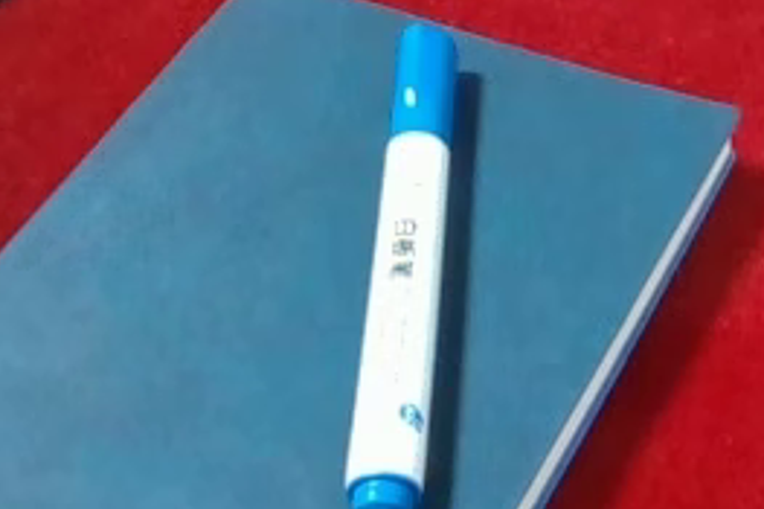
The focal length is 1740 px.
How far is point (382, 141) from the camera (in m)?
0.460
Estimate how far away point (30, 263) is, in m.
0.438
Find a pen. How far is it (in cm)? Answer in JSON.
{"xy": [384, 478], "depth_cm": 37.4}
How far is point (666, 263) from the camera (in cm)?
43.4
